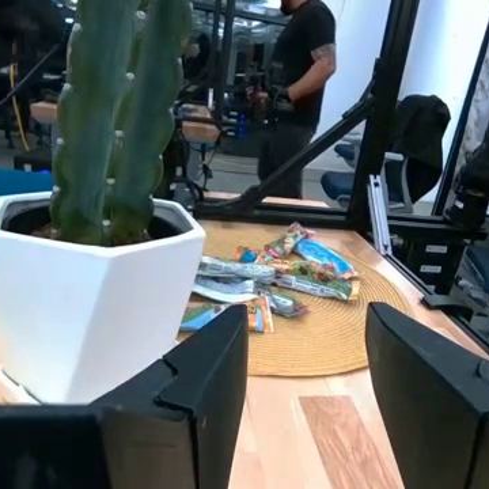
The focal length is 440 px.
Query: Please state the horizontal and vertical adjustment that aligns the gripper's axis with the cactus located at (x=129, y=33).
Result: 89 millimetres left, then 85 millimetres up
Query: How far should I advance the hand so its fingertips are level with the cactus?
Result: Approx. 170 millimetres
